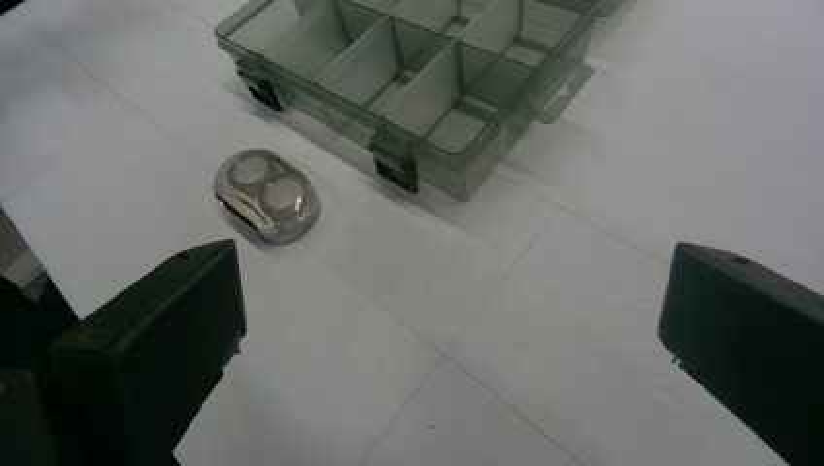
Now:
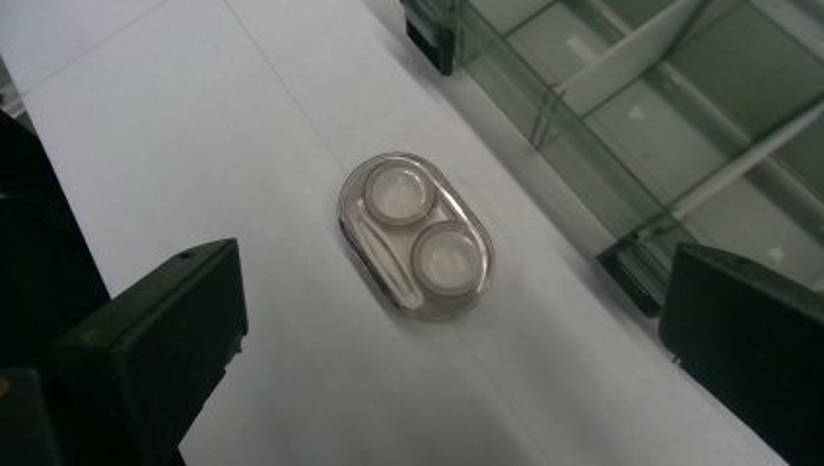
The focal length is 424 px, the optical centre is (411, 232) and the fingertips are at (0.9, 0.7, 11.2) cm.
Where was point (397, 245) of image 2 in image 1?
[254, 199]
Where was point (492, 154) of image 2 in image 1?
[313, 143]
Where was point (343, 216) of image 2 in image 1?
[220, 195]
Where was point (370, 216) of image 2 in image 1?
[236, 189]
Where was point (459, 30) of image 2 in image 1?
[272, 80]
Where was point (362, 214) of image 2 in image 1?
[232, 191]
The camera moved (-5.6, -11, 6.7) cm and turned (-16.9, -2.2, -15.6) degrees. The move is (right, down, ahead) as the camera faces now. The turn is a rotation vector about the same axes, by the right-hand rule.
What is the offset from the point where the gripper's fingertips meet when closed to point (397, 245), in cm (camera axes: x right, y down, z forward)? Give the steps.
Match in image 1: (254, 199)
Lens distortion: small
Corrected for the turn = (254, 199) rotated by (16.9, 2.2, 15.6) degrees = (293, 26)
Parallax in y = 26 − 245 = -219 px
Pixels from centre = 26 − 232 = -206 px
Depth = (focal length × move down − pixels from centre × move ahead) ÷ parallax = (424 × (-11) − (-206) × 6.7) ÷ (-219) = (-4664 − (-1380.2)) ÷ (-219) = -3283.8 ÷ (-219) = 15.0 cm
Right of the camera = (x − centre x) × depth ÷ focal length = (397 − 411) × 15.0 ÷ 424 = -0.5 cm
Down from the camera = (y − centre y) × depth ÷ focal length = (245 − 232) × 15.0 ÷ 424 = 0.5 cm
Offset = (right, down, depth) − fingertips = (-0.5, 0.5, 15.0) − (0.9, 0.7, 11.2) = (-1.4, -0.2, 3.8) cm
Between the fingers? no
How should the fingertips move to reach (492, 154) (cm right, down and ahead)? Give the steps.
Match in image 1: (313, 143)
Lens distortion: small
Corrected for the turn = (313, 143) rotated by (16.9, 2.2, 15.6) degrees = (368, -23)
Parallax in y = -23 − 154 = -177 px
Pixels from centre = -23 − 232 = -255 px
Depth = (focal length × move down − pixels from centre × move ahead) ÷ parallax = (424 × (-11) − (-255) × 6.7) ÷ (-177) = (-4664 − (-1708.5)) ÷ (-177) = -2955.5 ÷ (-177) = 16.7 cm
Right of the camera = (x − centre x) × depth ÷ focal length = (492 − 411) × 16.7 ÷ 424 = 3.2 cm
Down from the camera = (y − centre y) × depth ÷ focal length = (154 − 232) × 16.7 ÷ 424 = -3.1 cm
Offset = (right, down, depth) − fingertips = (3.2, -3.1, 16.7) − (0.9, 0.7, 11.2) = (2.3, -3.8, 5.5) cm
Between the fingers? no
